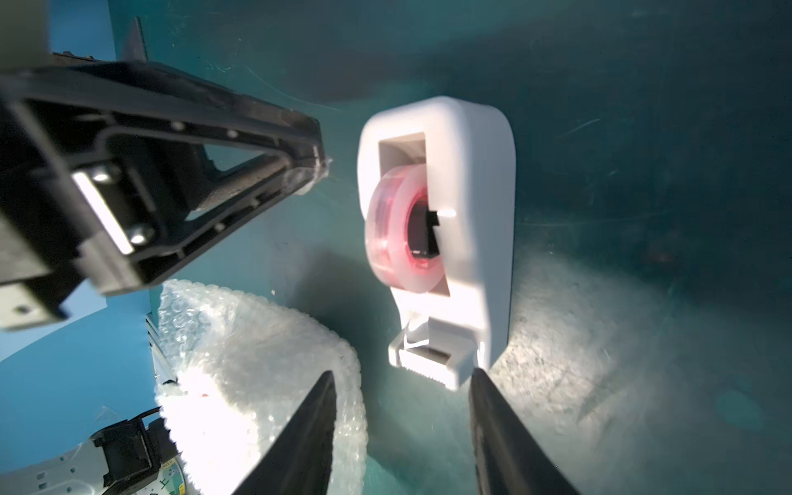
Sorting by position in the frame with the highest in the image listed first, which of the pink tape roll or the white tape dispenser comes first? The white tape dispenser
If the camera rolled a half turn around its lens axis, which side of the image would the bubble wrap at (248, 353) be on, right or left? Right
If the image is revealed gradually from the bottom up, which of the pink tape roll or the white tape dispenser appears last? The white tape dispenser
